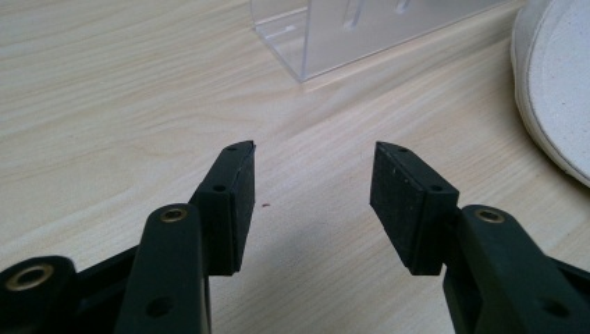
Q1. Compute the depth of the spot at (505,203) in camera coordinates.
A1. 5.8 inches

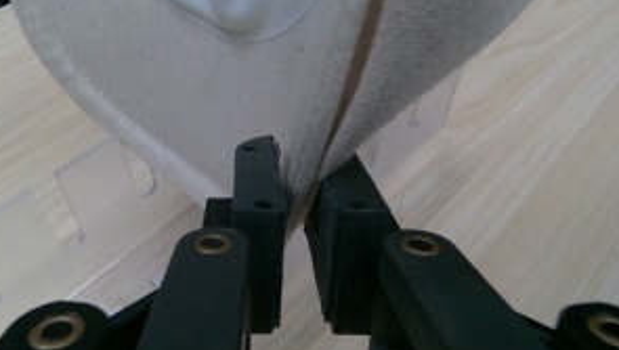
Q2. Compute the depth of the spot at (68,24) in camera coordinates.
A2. 6.1 inches

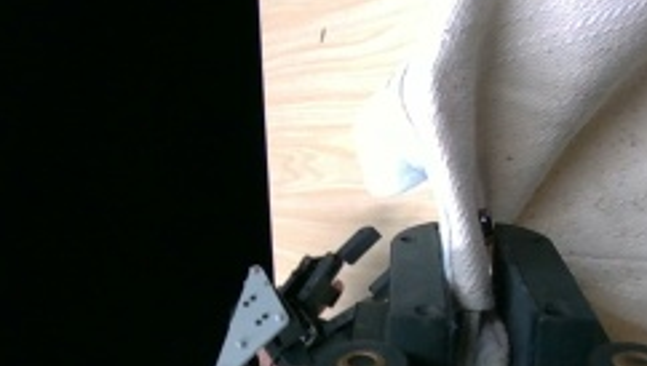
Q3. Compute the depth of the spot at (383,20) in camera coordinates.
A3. 20.6 inches

